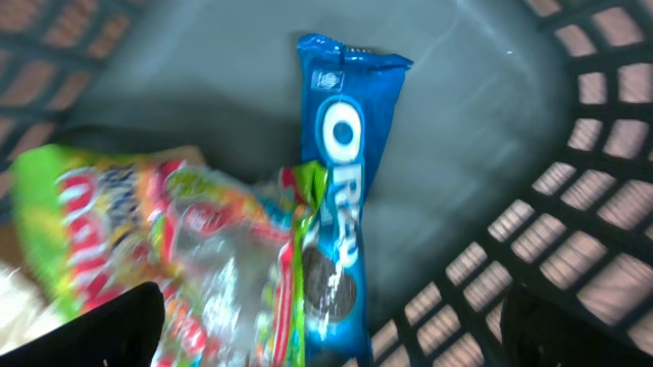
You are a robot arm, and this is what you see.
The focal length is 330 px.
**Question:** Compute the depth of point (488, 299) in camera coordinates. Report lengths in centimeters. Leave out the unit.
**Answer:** 17.1

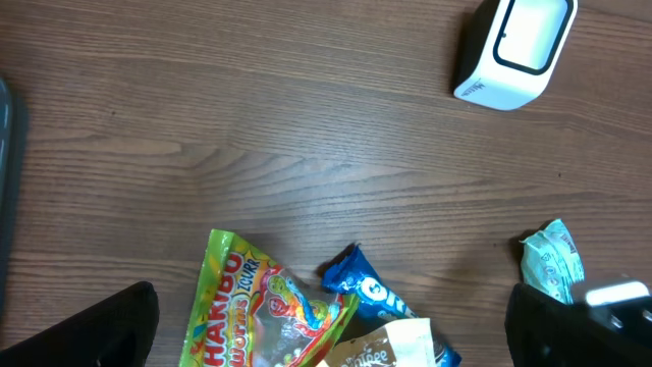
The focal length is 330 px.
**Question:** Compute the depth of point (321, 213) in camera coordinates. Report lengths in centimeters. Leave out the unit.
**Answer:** 37.8

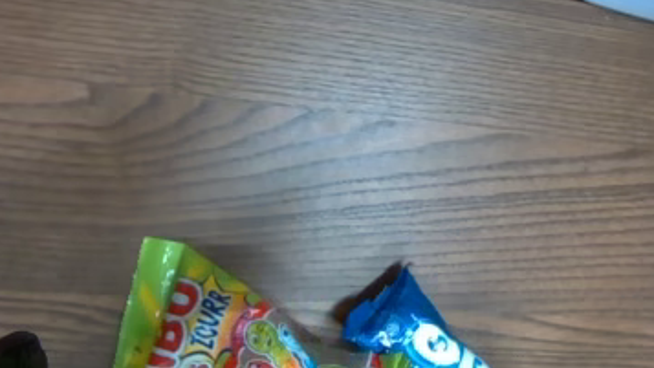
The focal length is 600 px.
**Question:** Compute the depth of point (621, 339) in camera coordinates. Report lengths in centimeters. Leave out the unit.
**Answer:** 40.7

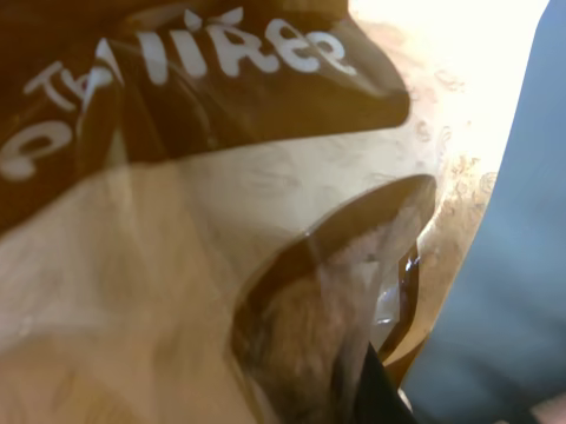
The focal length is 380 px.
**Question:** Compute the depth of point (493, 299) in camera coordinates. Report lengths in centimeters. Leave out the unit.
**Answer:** 15.4

